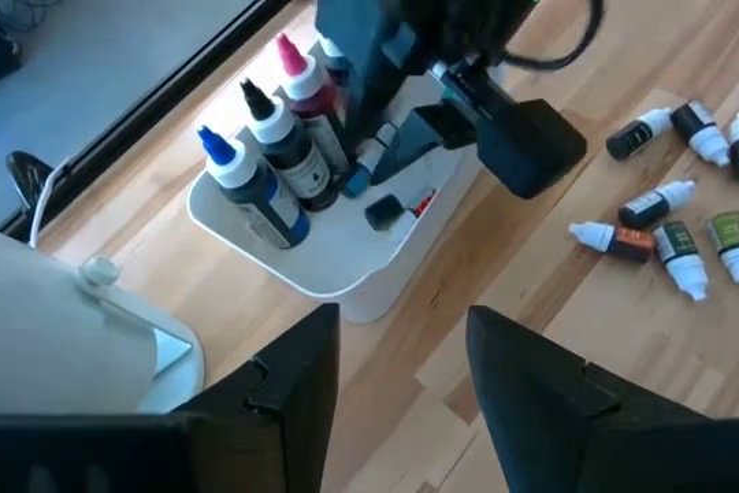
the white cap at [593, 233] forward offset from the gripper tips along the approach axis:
178 millimeters
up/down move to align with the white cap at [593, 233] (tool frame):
Down by 32 millimeters
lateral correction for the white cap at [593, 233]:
Right by 134 millimeters
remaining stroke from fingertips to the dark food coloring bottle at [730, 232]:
157 millimeters
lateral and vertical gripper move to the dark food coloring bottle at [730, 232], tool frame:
Right by 207 millimeters and down by 25 millimeters
